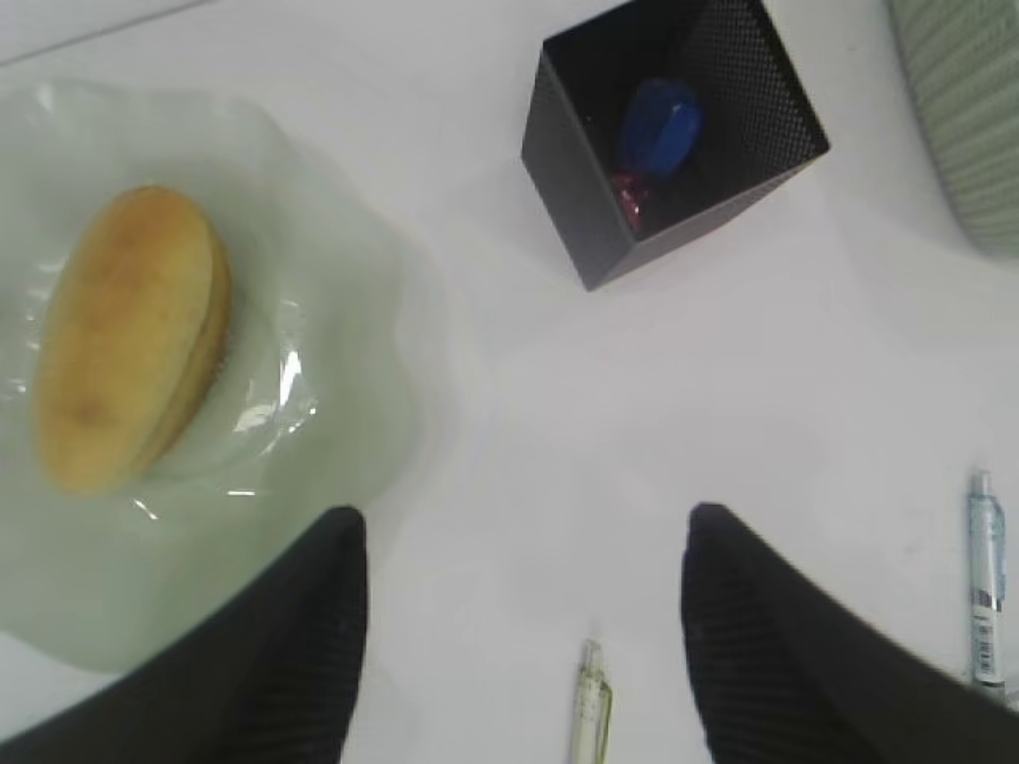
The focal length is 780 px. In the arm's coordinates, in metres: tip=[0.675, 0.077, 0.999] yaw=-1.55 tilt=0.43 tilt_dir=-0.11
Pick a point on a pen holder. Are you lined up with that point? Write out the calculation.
Pen holder: pixel (761, 134)
Spot straight below the gripper: (485, 458)
Error right in the image ≈ 0.095 m
Error up in the image ≈ 0.121 m
Image right, in the arm's axes = (cos(yaw), sin(yaw)) = (cos(-1.55), sin(-1.55)) = (0.021, -1.000)
Image up, in the arm's axes = (-sin(yaw), cos(yaw)) = (1.000, 0.021)
Move = error right × image right + error up × image up = 0.095 × (0.021, -1.000) + 0.121 × (1.000, 0.021) = (0.123, -0.092) m
New position = tip + move = (0.675, 0.077) + (0.123, -0.092) = (0.798, -0.015) m
Distance to move = √(0.123² + (-0.092)²) = 0.154 m
Lined up (within 0.02 m)? 0.154 ≥ 0.02, so no
